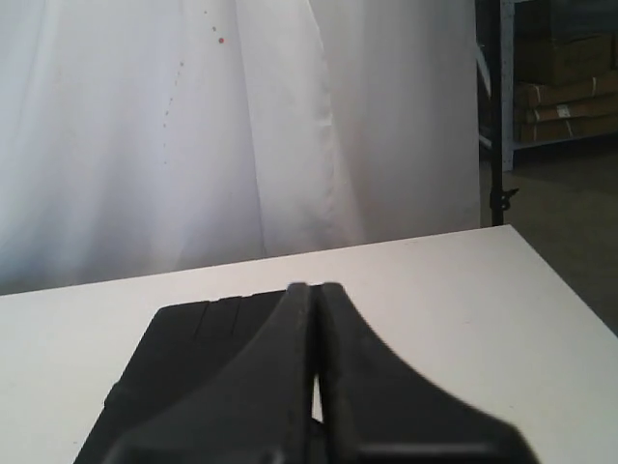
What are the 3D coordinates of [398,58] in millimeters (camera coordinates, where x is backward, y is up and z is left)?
(-786, 253, -149)

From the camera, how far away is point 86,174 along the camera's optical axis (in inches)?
32.81

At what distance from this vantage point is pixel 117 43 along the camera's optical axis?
761 mm

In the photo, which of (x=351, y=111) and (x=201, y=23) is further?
(x=351, y=111)

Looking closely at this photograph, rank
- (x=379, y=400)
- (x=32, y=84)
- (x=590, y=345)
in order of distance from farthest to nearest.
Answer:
(x=32, y=84) → (x=590, y=345) → (x=379, y=400)

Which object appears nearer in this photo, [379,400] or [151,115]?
[379,400]

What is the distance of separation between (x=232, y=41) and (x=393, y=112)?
28.8 cm

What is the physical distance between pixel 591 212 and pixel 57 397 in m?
2.146

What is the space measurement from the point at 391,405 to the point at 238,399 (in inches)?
0.81

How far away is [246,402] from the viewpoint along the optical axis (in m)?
0.065

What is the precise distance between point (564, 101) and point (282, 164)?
2214 millimetres

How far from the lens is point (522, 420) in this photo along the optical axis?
402 mm

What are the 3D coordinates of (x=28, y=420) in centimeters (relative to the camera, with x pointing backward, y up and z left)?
(-49.7, -21.5, 28.9)

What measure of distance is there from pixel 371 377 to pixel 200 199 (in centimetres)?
79.7

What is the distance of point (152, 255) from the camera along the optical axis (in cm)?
88.0

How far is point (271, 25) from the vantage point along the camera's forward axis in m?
0.722

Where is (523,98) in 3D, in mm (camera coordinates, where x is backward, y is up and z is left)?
(-2489, 592, -1120)

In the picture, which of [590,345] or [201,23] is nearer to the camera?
[590,345]

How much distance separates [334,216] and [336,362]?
0.752m

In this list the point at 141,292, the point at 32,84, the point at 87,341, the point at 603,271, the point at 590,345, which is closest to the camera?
the point at 590,345

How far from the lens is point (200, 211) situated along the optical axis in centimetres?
85.0

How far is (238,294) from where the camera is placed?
0.662 meters

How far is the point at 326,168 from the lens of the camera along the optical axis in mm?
804
